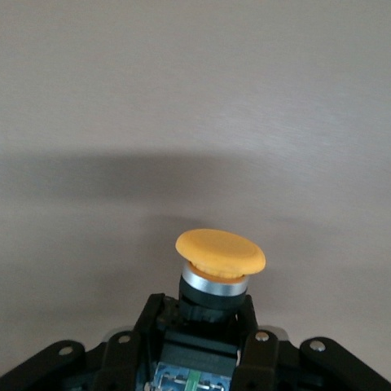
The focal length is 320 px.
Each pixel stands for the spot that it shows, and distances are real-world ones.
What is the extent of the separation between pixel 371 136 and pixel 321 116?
3.4 cm

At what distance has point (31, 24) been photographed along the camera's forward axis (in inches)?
7.51

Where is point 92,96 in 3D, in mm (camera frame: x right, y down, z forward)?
(-61, -59, 193)

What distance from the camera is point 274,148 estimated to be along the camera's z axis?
0.189 m

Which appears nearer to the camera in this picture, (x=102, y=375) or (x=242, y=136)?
(x=102, y=375)

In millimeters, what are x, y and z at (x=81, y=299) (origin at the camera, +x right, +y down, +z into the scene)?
(-73, 67, 209)

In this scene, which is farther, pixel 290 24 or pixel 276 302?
pixel 276 302

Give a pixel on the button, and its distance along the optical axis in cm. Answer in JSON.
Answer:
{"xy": [219, 255], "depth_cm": 12.7}

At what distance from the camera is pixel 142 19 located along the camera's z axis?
18.6 centimetres

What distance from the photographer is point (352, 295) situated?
19.7cm

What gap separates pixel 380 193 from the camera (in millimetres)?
188

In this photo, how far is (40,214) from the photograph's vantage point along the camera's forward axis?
204 millimetres

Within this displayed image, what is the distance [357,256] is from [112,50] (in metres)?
0.197

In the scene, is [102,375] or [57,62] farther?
[57,62]

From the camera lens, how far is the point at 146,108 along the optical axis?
0.192 metres

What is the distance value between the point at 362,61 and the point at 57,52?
181mm

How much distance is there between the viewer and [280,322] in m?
0.202

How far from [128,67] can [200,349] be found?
0.515 ft
